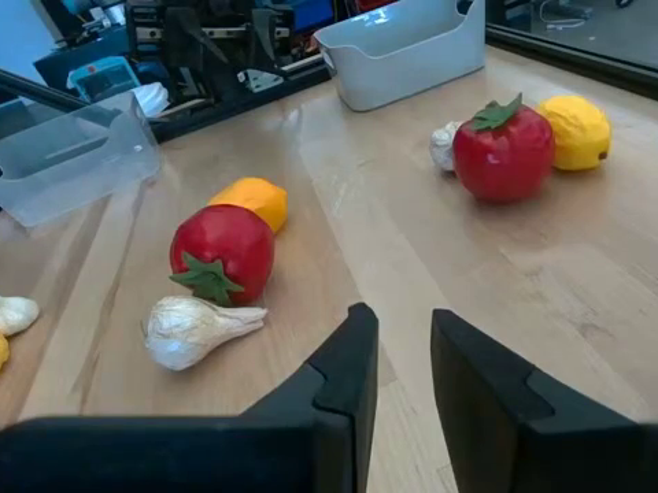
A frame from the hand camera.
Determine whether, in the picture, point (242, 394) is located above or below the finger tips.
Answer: below
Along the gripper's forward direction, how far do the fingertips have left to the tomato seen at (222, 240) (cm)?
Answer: 16.9
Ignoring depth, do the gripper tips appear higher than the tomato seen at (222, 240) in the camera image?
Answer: no
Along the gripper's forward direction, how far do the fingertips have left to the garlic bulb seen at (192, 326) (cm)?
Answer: 13.0
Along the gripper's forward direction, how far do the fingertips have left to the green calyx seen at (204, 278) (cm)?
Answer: 16.3
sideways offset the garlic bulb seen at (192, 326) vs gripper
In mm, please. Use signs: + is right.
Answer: -113
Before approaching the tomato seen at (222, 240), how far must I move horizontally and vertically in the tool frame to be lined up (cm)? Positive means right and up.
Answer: (-10.2, -3.7)
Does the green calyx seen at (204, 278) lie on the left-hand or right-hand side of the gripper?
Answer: left
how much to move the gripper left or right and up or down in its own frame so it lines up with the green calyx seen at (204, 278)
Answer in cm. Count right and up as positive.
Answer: (-11.5, -6.1)
